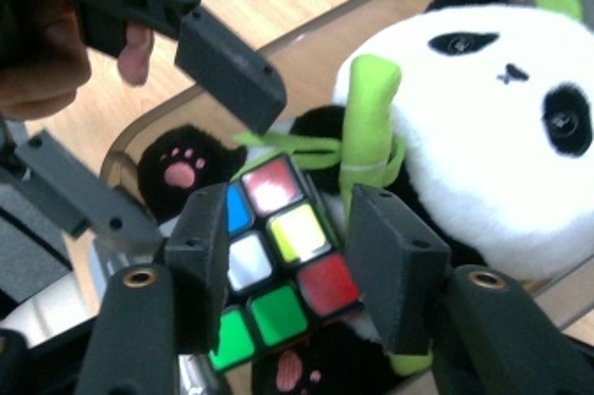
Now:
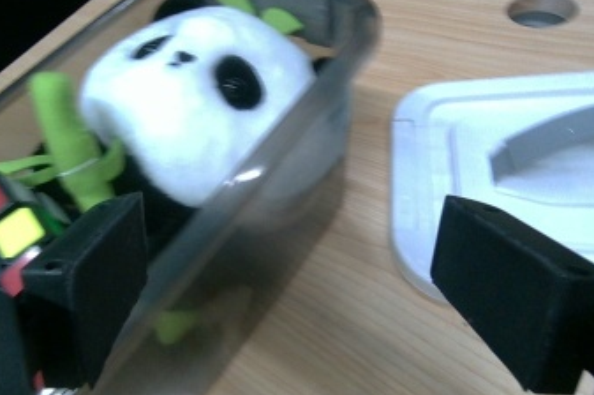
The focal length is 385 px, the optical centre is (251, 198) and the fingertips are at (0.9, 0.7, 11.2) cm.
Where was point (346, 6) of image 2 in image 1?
out of view
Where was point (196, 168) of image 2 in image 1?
[490, 205]
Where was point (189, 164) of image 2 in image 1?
[482, 199]
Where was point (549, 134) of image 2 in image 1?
out of view
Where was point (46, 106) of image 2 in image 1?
[368, 95]
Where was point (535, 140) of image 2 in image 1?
out of view
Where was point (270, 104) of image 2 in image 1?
out of view
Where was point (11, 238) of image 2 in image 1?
[293, 238]
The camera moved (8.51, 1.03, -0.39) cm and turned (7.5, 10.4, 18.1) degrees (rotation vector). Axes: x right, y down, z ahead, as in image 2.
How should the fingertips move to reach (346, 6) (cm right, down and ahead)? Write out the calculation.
Same point in image 1: out of view, so can't triangulate
Depth by eye ≈ 17.8 cm
Right of the camera = (x − centre x) × depth / focal length = (346 − 251) × 17.8 / 385 = 4.4 cm
Down from the camera = (y − centre y) × depth / focal length = (6 − 198) × 17.8 / 385 = -8.9 cm
Offset = (right, down, depth) − fingertips = (4.4, -8.9, 17.8) − (0.9, 0.7, 11.2) = (3.5, -9.6, 6.6) cm
Between the fingers? no
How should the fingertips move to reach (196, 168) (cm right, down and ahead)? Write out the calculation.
Same point in image 1: (490, 205)
Lens distortion: small
Without the rotation = (490, 205) rotated by (-7.5, -10.4, -18.1) degrees = (402, 194)
Shift in x = 402 − 196 = 206 px
Pixels from centre = 402 − 251 = 151 px
Depth = (focal length × move right − pixels from centre × move ahead) / shift = (385 × 8.51 − 151 × (-0.39)) / 206 = (3276.35 − (-58.89)) / 206 = 3335.24 / 206 = 16.2 cm
Right of the camera = (x − centre x) × depth / focal length = (196 − 251) × 16.2 / 385 = -2.3 cm
Down from the camera = (y − centre y) × depth / focal length = (168 − 198) × 16.2 / 385 = -1.3 cm
Offset = (right, down, depth) − fingertips = (-2.3, -1.3, 16.2) − (0.9, 0.7, 11.2) = (-3.2, -2.0, 5.0) cm
Between the fingers? no
